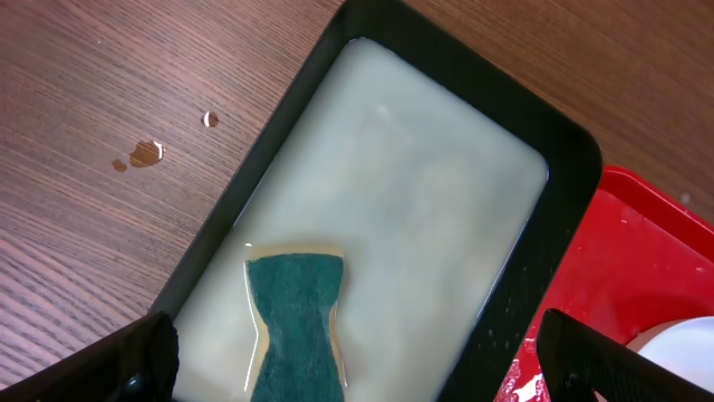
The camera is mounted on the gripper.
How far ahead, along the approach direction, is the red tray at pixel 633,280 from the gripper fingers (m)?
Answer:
Around 0.143 meters
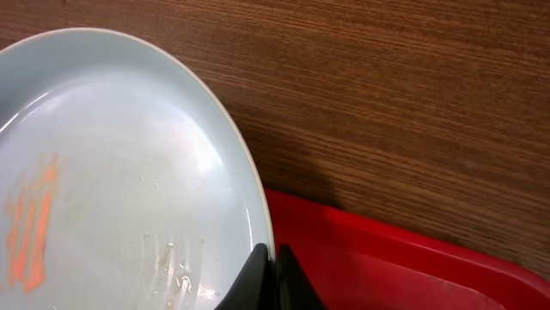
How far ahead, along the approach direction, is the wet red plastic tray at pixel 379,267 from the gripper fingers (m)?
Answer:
Around 0.018 meters
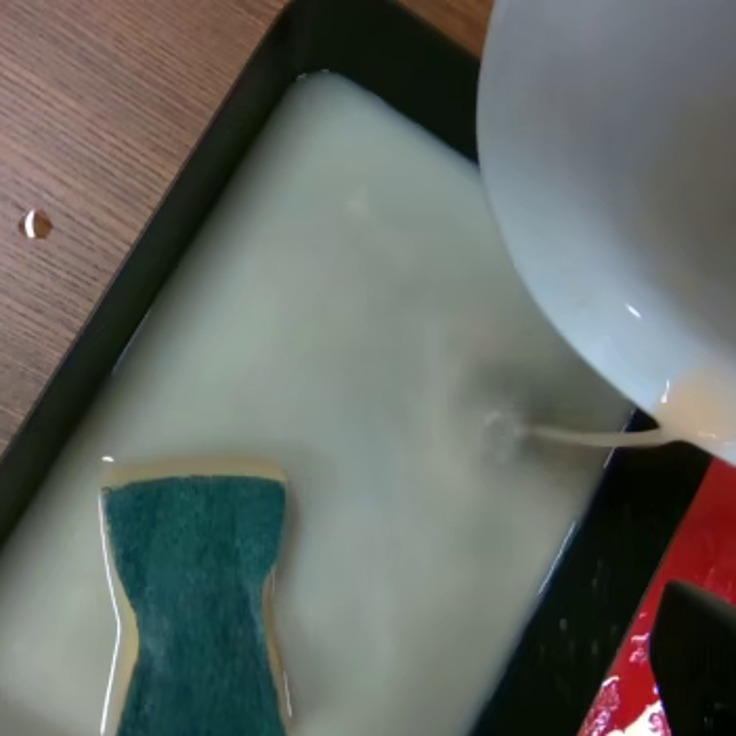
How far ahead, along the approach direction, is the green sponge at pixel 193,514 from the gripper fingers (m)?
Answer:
Around 0.088 meters
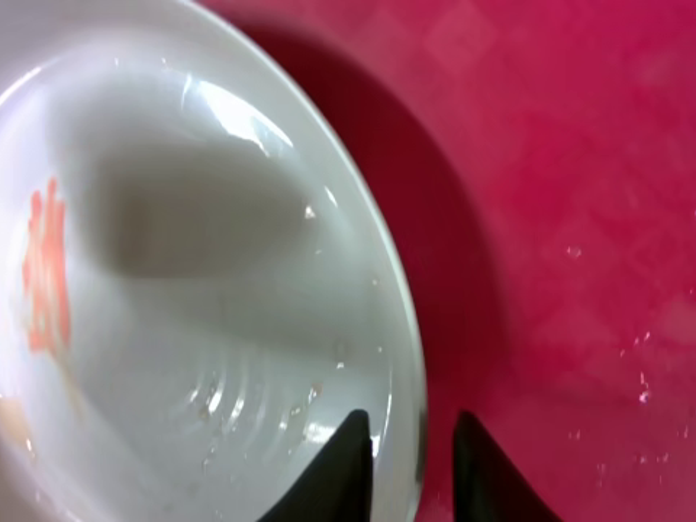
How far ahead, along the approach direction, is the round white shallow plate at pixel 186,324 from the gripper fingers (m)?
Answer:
Around 0.035 meters
